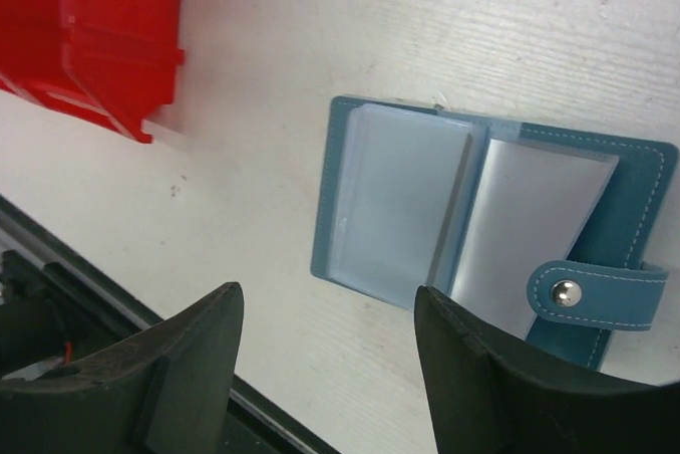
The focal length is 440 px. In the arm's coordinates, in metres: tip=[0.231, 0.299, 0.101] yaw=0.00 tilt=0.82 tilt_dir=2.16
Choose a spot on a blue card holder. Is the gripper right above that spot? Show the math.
Blue card holder: pixel (621, 283)
Where the gripper would land: (410, 247)
Offset right in the image ~ 0.087 m
Offset up in the image ~ 0.006 m (measured parallel to the ground, though from here the point appears below the landing spot)
Image right, in the arm's axes = (cos(yaw), sin(yaw)) = (cos(0.00), sin(0.00)) = (1.000, 0.000)
Image up, in the arm's axes = (-sin(yaw), cos(yaw)) = (0.000, 1.000)
Move = offset right * image right + offset up * image up = 0.087 * (1.000, 0.000) + 0.006 * (0.000, 1.000) = (0.087, 0.006) m
Target = tip + move = (0.231, 0.299) + (0.087, 0.006) = (0.318, 0.305) m
Distance to move = sqrt(0.087**2 + 0.006**2) = 0.087 m
Lined up (within 0.02 m)? 0.087 >= 0.02, so no
